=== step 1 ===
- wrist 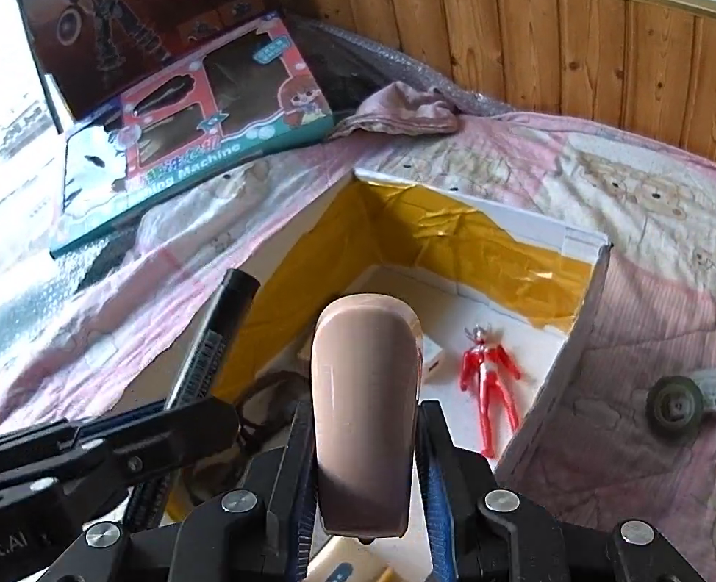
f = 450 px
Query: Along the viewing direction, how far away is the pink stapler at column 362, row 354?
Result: 9.6 centimeters.
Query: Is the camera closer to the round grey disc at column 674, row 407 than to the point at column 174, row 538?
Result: No.
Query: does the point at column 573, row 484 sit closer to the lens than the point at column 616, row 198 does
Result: Yes.
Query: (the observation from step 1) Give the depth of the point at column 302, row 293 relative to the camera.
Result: 39.2 centimeters.
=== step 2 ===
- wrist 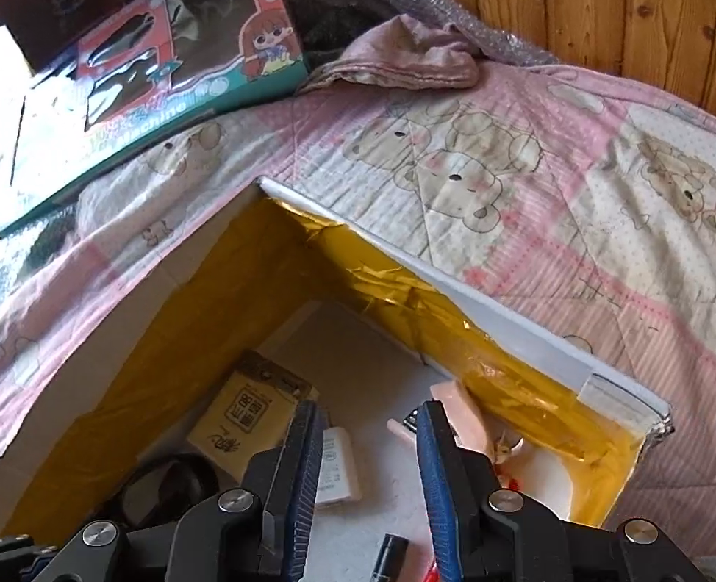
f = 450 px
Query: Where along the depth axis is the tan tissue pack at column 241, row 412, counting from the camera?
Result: 26.6 centimeters.
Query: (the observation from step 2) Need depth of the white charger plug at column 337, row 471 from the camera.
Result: 23.6 centimeters.
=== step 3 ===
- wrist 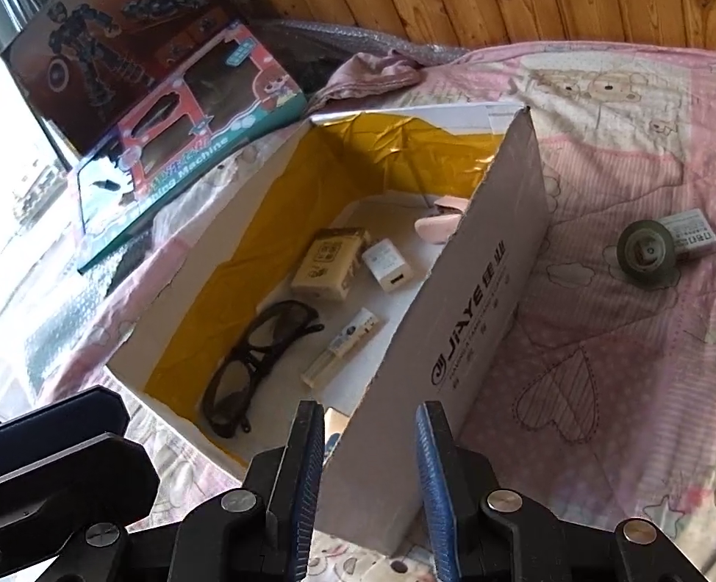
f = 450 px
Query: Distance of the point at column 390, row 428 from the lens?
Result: 21.5 centimeters.
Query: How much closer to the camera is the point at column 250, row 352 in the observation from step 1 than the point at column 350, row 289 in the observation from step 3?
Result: 6.0 centimeters.
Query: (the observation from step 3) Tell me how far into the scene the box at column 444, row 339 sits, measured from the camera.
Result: 24.4 centimeters.
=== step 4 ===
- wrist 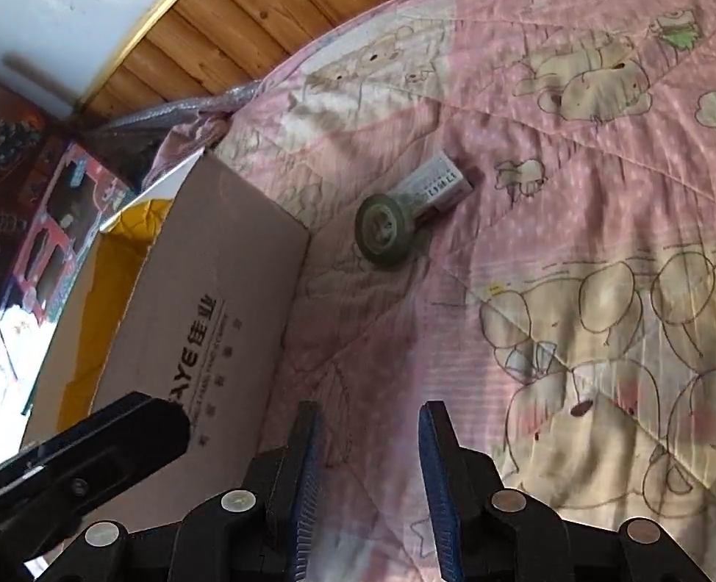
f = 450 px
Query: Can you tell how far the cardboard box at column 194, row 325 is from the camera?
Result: 28.0 centimeters.
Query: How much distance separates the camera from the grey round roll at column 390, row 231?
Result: 30.2 centimeters.
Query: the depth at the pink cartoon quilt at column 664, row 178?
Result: 20.3 centimeters.
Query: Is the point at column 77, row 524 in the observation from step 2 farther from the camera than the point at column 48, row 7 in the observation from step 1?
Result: No.
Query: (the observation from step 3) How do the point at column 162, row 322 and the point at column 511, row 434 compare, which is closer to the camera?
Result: The point at column 511, row 434.
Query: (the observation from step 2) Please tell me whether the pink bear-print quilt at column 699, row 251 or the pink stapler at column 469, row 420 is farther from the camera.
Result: The pink bear-print quilt.
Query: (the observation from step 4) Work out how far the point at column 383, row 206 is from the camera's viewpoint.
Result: 30.0 centimeters.
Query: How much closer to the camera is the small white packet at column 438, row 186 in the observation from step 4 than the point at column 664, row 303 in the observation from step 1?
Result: 6.4 centimeters.
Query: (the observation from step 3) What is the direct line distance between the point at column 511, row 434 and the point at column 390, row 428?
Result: 10.6 centimeters.
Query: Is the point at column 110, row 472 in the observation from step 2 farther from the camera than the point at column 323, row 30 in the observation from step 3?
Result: No.
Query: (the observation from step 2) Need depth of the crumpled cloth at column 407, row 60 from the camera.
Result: 44.1 centimeters.
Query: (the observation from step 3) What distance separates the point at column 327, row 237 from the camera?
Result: 45.1 centimeters.
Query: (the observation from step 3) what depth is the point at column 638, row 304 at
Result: 28.9 centimeters.
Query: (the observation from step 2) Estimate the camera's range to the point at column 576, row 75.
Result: 40.4 centimeters.
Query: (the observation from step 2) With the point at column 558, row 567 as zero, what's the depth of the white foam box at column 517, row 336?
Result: 10.5 centimeters.
